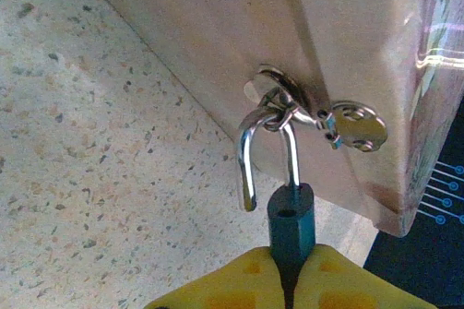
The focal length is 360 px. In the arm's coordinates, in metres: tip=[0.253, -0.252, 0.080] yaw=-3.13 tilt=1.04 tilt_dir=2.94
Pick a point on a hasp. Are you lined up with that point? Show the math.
Hasp: pixel (282, 98)
Where the gripper would land if it went straight down: (114, 174)
Error right in the picture: about 0.019 m
Error up in the picture: about 0.038 m
Picture right, in the arm's axes = (cos(yaw), sin(yaw)) = (cos(-3.13), sin(-3.13)) = (-1.000, -0.012)
Picture up, in the arm's axes = (-sin(yaw), cos(yaw)) = (0.012, -1.000)
Move = error right * picture right + error up * picture up = 0.019 * (-1.000, -0.012) + 0.038 * (0.012, -1.000) = (-0.019, -0.038) m
Goal = tip + move = (0.253, -0.252) + (-0.019, -0.038) = (0.234, -0.290) m
Distance to move = sqrt((-0.019)^2 + (-0.038)^2) = 0.042 m
Lined up (within 0.02 m)? 0.042 >= 0.02, so no
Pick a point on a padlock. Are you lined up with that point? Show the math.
Padlock: pixel (291, 222)
Where the gripper would land if it went straight down: (114, 174)
Error right in the picture: about 0.001 m
Error up in the picture: about 0.019 m, ignoring height (the point only appears below the landing spot because of the viewpoint)
Picture right, in the arm's axes = (cos(yaw), sin(yaw)) = (cos(-3.13), sin(-3.13)) = (-1.000, -0.012)
Picture up, in the arm's axes = (-sin(yaw), cos(yaw)) = (0.012, -1.000)
Move = error right * picture right + error up * picture up = 0.001 * (-1.000, -0.012) + 0.019 * (0.012, -1.000) = (-0.001, -0.019) m
Goal = tip + move = (0.253, -0.252) + (-0.001, -0.019) = (0.252, -0.271) m
Distance to move = sqrt((-0.001)^2 + (-0.019)^2) = 0.019 m
Lined up (within 0.02 m)? 0.019 < 0.02, so yes
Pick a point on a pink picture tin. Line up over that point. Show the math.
Pink picture tin: pixel (358, 19)
Where the gripper would land if it went straight down: (114, 174)
Error right in the picture: about 0.013 m
Error up in the picture: about 0.063 m
Picture right, in the arm's axes = (cos(yaw), sin(yaw)) = (cos(-3.13), sin(-3.13)) = (-1.000, -0.012)
Picture up, in the arm's axes = (-sin(yaw), cos(yaw)) = (0.012, -1.000)
Move = error right * picture right + error up * picture up = 0.013 * (-1.000, -0.012) + 0.063 * (0.012, -1.000) = (-0.012, -0.063) m
Goal = tip + move = (0.253, -0.252) + (-0.012, -0.063) = (0.241, -0.315) m
Distance to move = sqrt((-0.012)^2 + (-0.063)^2) = 0.064 m
Lined up to begin with (within 0.02 m)? 0.064 >= 0.02, so no
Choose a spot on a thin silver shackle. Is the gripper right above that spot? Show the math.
Thin silver shackle: pixel (247, 162)
Where the gripper would land if it went straight down: (114, 174)
Error right in the picture: about 0.006 m
Error up in the picture: about 0.026 m
Picture right, in the arm's axes = (cos(yaw), sin(yaw)) = (cos(-3.13), sin(-3.13)) = (-1.000, -0.012)
Picture up, in the arm's axes = (-sin(yaw), cos(yaw)) = (0.012, -1.000)
Move = error right * picture right + error up * picture up = 0.006 * (-1.000, -0.012) + 0.026 * (0.012, -1.000) = (-0.006, -0.026) m
Goal = tip + move = (0.253, -0.252) + (-0.006, -0.026) = (0.247, -0.278) m
Distance to move = sqrt((-0.006)^2 + (-0.026)^2) = 0.027 m
Lined up (within 0.02 m)? 0.027 >= 0.02, so no
